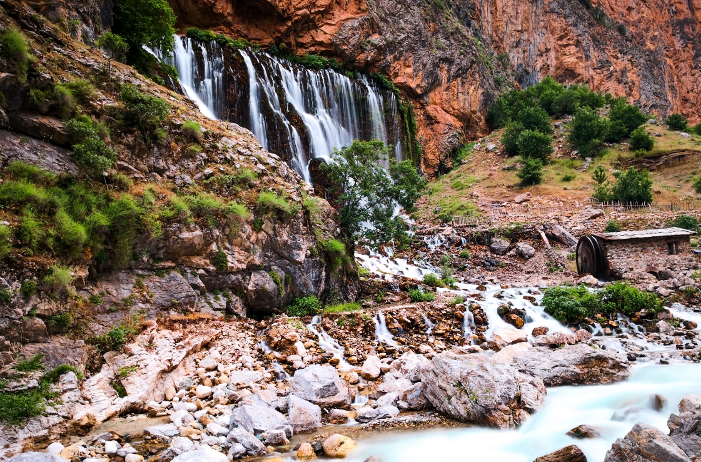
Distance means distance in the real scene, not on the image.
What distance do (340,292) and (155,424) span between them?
29.8 feet

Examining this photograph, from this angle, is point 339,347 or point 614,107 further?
point 614,107

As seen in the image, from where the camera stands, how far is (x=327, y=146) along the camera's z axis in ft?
99.8

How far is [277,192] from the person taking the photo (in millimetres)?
14023

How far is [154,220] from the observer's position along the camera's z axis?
10.5 metres

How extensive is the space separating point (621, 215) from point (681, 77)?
6502 cm

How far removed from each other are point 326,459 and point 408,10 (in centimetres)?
4700

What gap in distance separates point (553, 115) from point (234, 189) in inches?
1771

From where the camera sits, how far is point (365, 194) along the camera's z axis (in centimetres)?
1712

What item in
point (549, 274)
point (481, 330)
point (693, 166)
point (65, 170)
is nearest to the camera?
point (65, 170)

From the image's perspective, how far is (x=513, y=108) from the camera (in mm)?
46906

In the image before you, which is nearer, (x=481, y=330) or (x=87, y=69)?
(x=87, y=69)

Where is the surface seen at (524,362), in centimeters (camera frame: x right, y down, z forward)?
(439, 332, 1020)

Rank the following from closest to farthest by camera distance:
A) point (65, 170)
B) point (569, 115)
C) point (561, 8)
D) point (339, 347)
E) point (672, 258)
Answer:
1. point (65, 170)
2. point (339, 347)
3. point (672, 258)
4. point (569, 115)
5. point (561, 8)

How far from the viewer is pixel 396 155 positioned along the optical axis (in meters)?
39.4

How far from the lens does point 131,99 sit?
38.7 feet

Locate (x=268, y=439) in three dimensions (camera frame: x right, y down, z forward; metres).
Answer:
(-1.37, 3.50, 6.77)

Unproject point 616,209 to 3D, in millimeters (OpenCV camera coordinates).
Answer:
(19862, -1632, 30125)

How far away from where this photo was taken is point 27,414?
21.3 ft

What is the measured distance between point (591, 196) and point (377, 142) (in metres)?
23.9

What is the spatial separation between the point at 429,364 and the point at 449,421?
1454 millimetres

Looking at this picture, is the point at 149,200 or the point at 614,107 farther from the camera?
the point at 614,107

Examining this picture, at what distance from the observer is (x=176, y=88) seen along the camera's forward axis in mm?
20438
